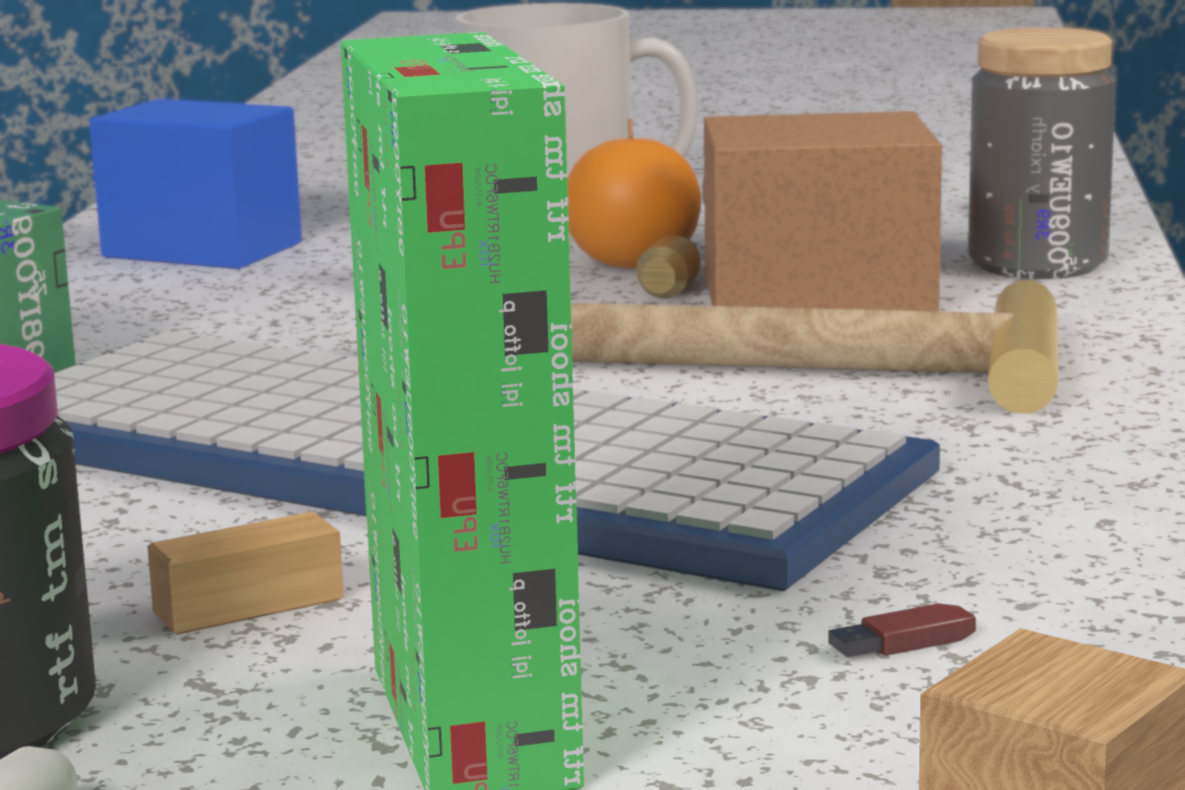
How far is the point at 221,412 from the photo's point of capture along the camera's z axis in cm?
89.7

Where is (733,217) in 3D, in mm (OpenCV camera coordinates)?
(63, -79, 1053)

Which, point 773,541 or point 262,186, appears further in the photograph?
point 262,186

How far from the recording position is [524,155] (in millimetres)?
571

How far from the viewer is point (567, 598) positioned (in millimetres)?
606

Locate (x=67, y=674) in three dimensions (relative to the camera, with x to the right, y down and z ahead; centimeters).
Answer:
(-14.5, 7.7, 65.3)

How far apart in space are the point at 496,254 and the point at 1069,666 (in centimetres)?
17.1

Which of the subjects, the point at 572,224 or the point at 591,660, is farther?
the point at 572,224

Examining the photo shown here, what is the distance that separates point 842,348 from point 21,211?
0.343 m

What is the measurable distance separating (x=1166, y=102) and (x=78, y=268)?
292.1cm

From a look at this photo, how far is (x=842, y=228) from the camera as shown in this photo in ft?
3.461

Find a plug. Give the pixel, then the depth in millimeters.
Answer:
[668, 266], 1099 millimeters

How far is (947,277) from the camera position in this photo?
1.137 metres

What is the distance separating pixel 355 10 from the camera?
315.0cm

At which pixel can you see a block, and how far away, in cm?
[196,182], 118.3 cm

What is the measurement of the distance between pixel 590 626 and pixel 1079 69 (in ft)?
1.602

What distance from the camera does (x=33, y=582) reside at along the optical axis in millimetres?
636

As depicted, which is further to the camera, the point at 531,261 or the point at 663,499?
the point at 663,499

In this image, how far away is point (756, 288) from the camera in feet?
3.485
